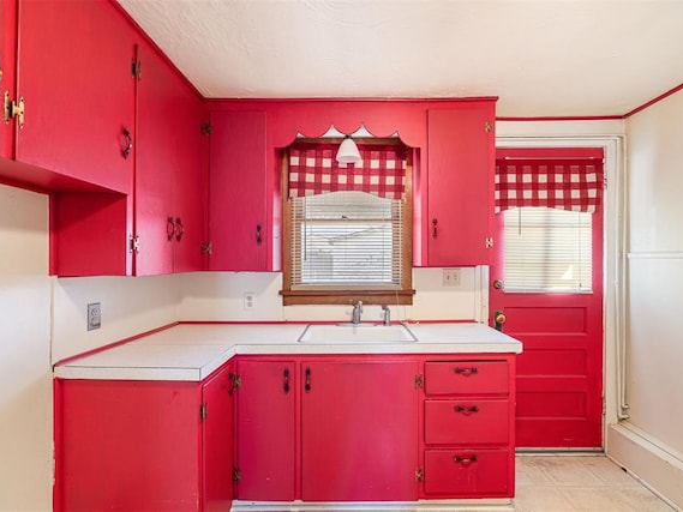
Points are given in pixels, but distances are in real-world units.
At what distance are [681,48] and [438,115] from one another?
113 centimetres

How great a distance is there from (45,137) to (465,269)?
7.52 ft

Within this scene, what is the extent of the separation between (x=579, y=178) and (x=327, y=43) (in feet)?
6.39

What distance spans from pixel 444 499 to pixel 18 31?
8.27 ft

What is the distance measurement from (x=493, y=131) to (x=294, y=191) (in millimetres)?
1276

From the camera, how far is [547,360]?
2683 mm

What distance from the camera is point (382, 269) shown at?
2.65 m

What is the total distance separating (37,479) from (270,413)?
37.3 inches

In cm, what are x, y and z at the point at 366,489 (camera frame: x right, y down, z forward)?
(13, 120, 200)

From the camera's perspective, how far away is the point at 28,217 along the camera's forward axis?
147 cm

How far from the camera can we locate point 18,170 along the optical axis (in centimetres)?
121

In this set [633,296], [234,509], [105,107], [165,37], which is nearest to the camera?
[105,107]

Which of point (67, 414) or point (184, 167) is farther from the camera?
point (184, 167)

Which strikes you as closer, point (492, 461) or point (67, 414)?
point (67, 414)

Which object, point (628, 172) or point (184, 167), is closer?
point (184, 167)

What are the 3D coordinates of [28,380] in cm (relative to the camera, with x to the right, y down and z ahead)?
(-117, 47, 146)

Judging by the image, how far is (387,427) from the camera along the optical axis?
200cm

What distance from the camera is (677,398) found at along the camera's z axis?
218 centimetres

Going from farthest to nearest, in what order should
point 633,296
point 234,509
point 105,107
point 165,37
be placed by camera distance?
1. point 633,296
2. point 234,509
3. point 165,37
4. point 105,107

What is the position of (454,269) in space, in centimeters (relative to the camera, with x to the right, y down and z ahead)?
(76, 9, 262)

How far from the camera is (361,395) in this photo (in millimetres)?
2003

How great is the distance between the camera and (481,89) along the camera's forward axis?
7.22 feet

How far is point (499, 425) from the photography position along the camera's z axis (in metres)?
2.00
